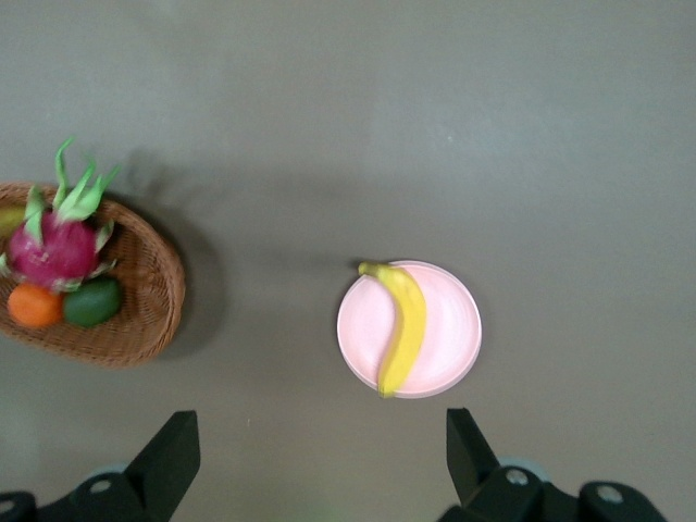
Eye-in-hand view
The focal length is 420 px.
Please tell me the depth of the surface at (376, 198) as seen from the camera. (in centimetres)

Somewhere near 56.2 cm.

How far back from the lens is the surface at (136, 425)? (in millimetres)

Around 705 mm.

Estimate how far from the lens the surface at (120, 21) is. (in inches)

Around 21.5 in.

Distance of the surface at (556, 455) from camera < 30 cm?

no

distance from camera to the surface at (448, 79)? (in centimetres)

Somewhere near 51.5 cm.

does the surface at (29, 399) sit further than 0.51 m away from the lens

yes

